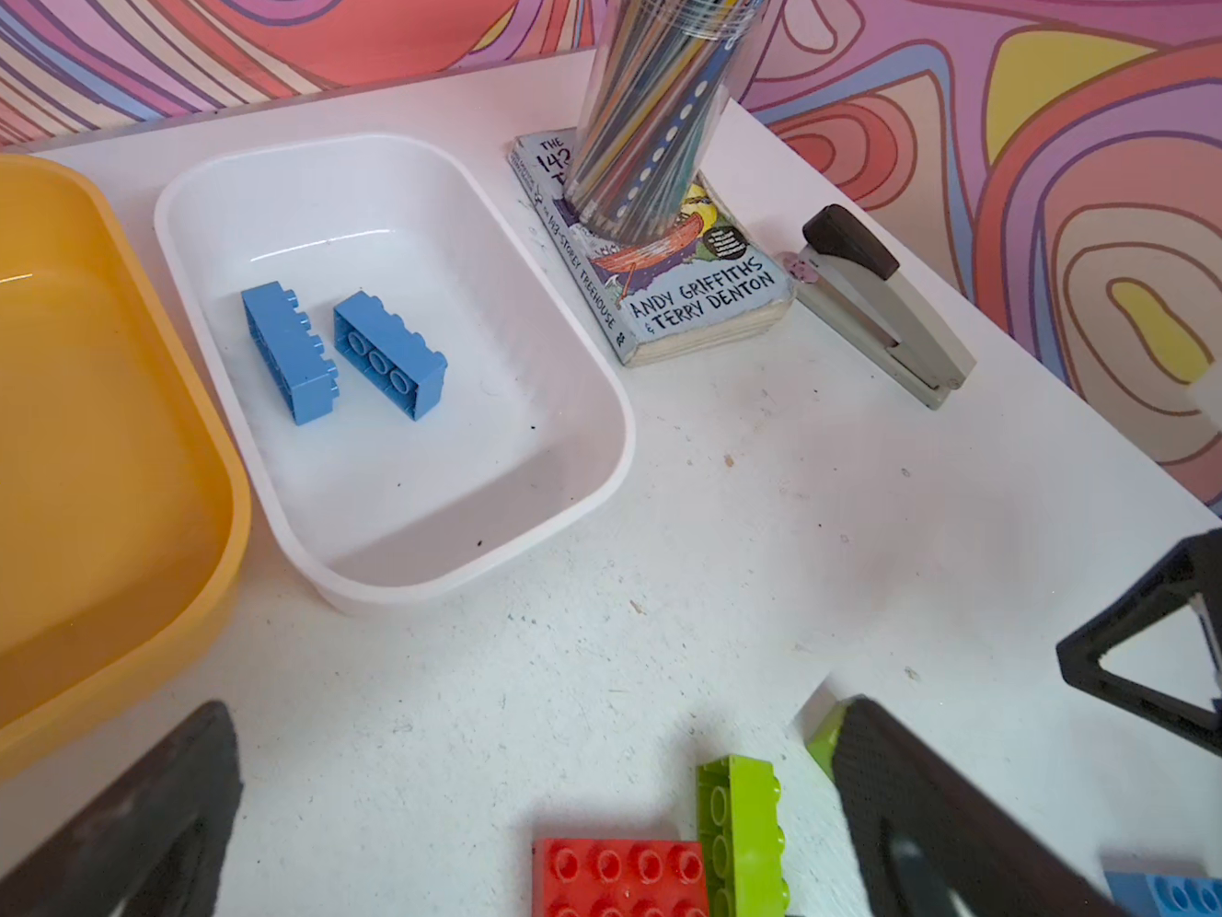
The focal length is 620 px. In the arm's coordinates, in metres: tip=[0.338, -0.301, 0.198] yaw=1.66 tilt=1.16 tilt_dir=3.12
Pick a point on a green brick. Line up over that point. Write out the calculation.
Green brick: at (738, 783)
Where the gripper would land: (415, 852)
Offset right in the image ≈ 0.121 m
Offset up in the image ≈ 0.019 m
Image right, in the arm's axes = (cos(yaw), sin(yaw)) = (cos(1.66), sin(1.66)) = (-0.089, 0.996)
Image up, in the arm's axes = (-sin(yaw), cos(yaw)) = (-0.996, -0.089)
Move = offset right · image right + offset up · image up = 0.121 · (-0.089, 0.996) + 0.019 · (-0.996, -0.089) = (-0.030, 0.119) m
New position = tip + move = (0.338, -0.301) + (-0.030, 0.119) = (0.308, -0.182) m
Distance to move = √((-0.030)² + 0.119²) = 0.123 m
Lined up to begin with (within 0.02 m)? 0.123 ≥ 0.02, so no
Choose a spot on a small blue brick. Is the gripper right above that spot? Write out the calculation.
Small blue brick: at (290, 345)
Where the gripper would land: (415, 852)
Offset right in the image ≈ -0.086 m
Offset up in the image ≈ 0.187 m
Image right, in the arm's axes = (cos(yaw), sin(yaw)) = (cos(1.66), sin(1.66)) = (-0.089, 0.996)
Image up, in the arm's axes = (-sin(yaw), cos(yaw)) = (-0.996, -0.089)
Move = offset right · image right + offset up · image up = -0.086 · (-0.089, 0.996) + 0.187 · (-0.996, -0.089) = (-0.179, -0.102) m
New position = tip + move = (0.338, -0.301) + (-0.179, -0.102) = (0.159, -0.403) m
Distance to move = √((-0.179)² + (-0.102)²) = 0.206 m
Lined up (within 0.02 m)? 0.206 ≥ 0.02, so no
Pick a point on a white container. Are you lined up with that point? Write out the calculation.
White container: at (400, 503)
Where the gripper would land: (415, 852)
Offset right in the image ≈ -0.022 m
Offset up in the image ≈ 0.133 m
Image right, in the arm's axes = (cos(yaw), sin(yaw)) = (cos(1.66), sin(1.66)) = (-0.089, 0.996)
Image up, in the arm's axes = (-sin(yaw), cos(yaw)) = (-0.996, -0.089)
Move = offset right · image right + offset up · image up = -0.022 · (-0.089, 0.996) + 0.133 · (-0.996, -0.089) = (-0.131, -0.034) m
New position = tip + move = (0.338, -0.301) + (-0.131, -0.034) = (0.207, -0.335) m
Distance to move = √((-0.131)² + (-0.034)²) = 0.135 m
Lined up (within 0.02 m)? 0.135 ≥ 0.02, so no
